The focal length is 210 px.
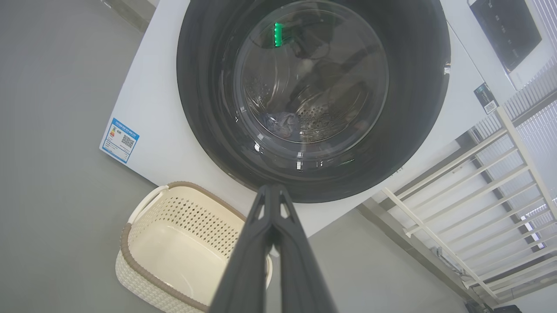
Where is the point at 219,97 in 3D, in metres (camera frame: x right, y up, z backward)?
(-0.113, 0.105, -0.398)

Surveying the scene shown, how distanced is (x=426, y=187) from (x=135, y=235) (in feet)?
5.239

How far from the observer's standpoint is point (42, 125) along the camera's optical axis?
1.492 feet

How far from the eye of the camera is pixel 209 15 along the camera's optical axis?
31.5cm

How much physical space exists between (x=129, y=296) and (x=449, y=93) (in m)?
0.687

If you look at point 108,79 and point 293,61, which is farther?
point 108,79

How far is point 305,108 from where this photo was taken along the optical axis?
42.7 centimetres

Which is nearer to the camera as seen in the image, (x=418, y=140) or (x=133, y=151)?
(x=418, y=140)

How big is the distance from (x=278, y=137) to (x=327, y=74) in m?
0.159

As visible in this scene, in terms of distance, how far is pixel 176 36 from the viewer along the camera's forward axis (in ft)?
1.180

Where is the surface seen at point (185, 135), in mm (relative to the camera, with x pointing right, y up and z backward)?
(-204, 38, -459)

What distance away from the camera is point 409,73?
0.343 m

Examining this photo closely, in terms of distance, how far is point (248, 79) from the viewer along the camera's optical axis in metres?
0.406

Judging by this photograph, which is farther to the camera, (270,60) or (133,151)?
(133,151)

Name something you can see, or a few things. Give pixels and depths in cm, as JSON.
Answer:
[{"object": "white railing", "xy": [500, 174], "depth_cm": 123.4}]

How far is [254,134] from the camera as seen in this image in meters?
0.442

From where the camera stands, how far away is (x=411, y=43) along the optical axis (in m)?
0.319

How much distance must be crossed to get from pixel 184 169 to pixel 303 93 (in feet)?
1.087
